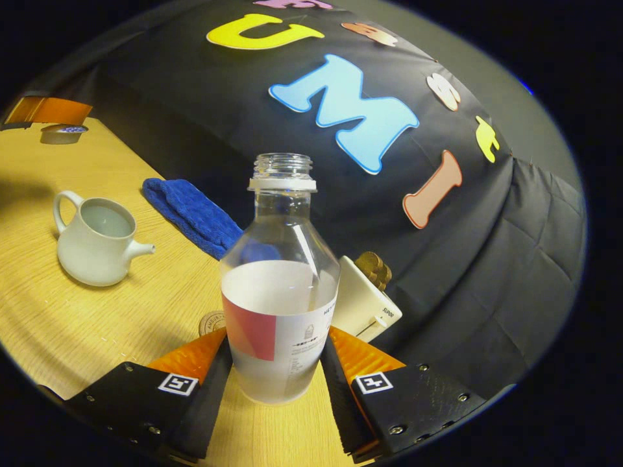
> Checking: how far is the folded blue towel from my camera right now? Answer in centimetres.
34.3
> Distance of the surface at x=117, y=305 from camera < 5 centimeters?
no
> Estimate how far from the lens the surface at x=324, y=282 is. Answer in centimetres.
8.5
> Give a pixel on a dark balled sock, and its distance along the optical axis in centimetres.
dark balled sock not found
